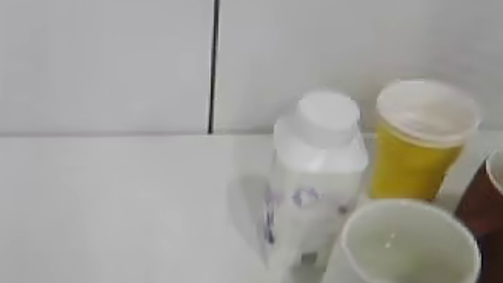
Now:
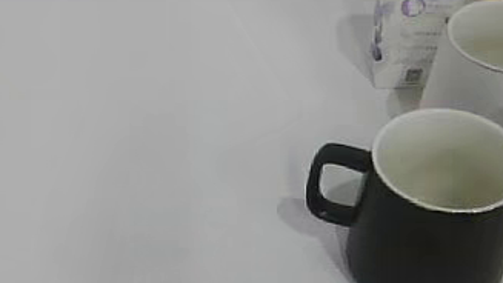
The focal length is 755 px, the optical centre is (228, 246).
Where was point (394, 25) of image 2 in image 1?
[286, 214]
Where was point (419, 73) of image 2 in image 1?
[314, 256]
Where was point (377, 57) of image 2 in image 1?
[270, 240]
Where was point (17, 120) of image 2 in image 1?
out of view
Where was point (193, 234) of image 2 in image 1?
out of view
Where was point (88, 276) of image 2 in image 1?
out of view
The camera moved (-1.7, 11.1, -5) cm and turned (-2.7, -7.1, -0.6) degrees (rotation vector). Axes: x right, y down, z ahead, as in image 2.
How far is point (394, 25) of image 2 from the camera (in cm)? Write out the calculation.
Same point in image 1: (286, 214)
Lens distortion: small
Corrected for the turn = (286, 214) rotated by (2.7, 7.1, 0.6) degrees = (382, 178)
Disparity in y = 178 − 25 = 153 px
Pixels from centre = 178 − 246 = -68 px
Depth = (focal length × move down − pixels from centre × move ahead) / disparity = (755 × 11.1 − (-68) × (-5)) / 153 = (8380.5 − 340) / 153 = 8040.5 / 153 = 52.6 cm
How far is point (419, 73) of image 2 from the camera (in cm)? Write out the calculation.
Same point in image 1: (314, 256)
Lens distortion: small
Corrected for the turn = (314, 256) rotated by (2.7, 7.1, 0.6) degrees = (411, 222)
Disparity in y = 222 − 73 = 149 px
Pixels from centre = 222 − 246 = -24 px
Depth = (focal length × move down − pixels from centre × move ahead) / disparity = (755 × 11.1 − (-24) × (-5)) / 149 = (8380.5 − 120) / 149 = 8260.5 / 149 = 55.4 cm
